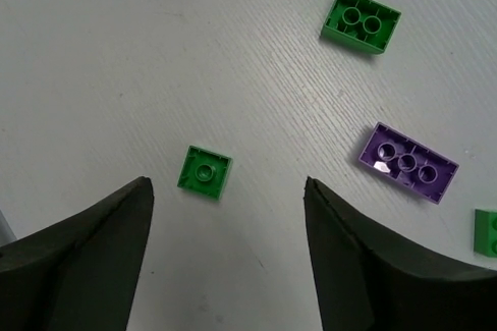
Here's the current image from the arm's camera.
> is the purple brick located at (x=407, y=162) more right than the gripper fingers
yes
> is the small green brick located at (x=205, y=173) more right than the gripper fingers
no
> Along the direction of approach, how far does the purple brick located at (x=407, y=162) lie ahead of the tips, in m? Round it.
0.09
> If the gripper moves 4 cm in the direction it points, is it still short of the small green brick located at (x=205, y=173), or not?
yes
